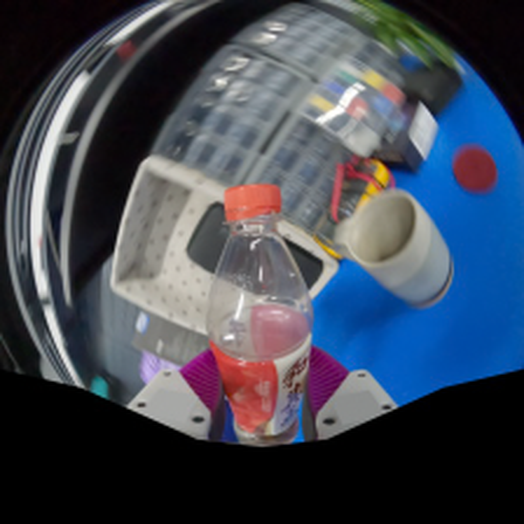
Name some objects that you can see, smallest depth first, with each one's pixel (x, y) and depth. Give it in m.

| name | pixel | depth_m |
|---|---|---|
| white ceramic mug | [391, 237] | 0.171 |
| red cable | [335, 200] | 0.311 |
| white plastic basket | [167, 202] | 0.323 |

